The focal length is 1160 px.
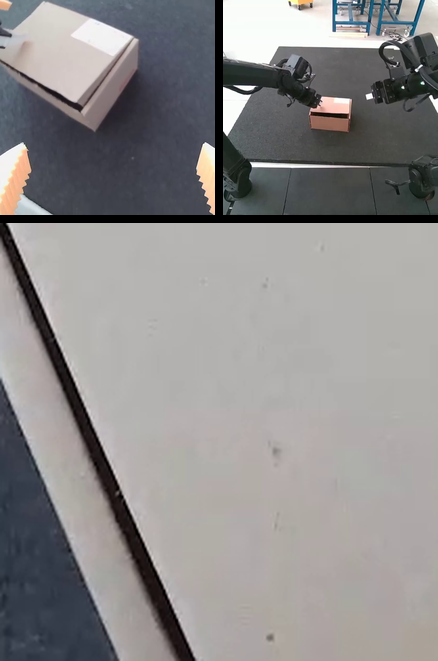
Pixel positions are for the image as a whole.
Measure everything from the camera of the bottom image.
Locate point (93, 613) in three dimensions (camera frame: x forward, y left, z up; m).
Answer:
(0.217, 0.024, -0.032)

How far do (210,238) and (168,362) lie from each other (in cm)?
1.6

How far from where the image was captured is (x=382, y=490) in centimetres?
13.4

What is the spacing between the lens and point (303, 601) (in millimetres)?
131

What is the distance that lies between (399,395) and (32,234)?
0.157 feet

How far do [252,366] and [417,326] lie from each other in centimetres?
2.1

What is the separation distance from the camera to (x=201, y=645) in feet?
0.424

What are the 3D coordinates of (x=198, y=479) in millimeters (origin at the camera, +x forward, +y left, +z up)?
(132, 2, -4)

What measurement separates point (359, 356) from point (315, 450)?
0.041 ft

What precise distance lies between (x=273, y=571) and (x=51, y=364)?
0.035m

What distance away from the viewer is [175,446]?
13.3 cm

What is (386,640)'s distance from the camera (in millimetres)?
131

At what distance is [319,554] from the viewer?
0.433 ft

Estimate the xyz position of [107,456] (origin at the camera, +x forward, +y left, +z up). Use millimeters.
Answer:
(133, 13, -2)

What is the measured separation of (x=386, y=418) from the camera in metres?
0.135

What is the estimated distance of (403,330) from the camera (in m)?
0.138

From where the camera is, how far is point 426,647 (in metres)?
0.131
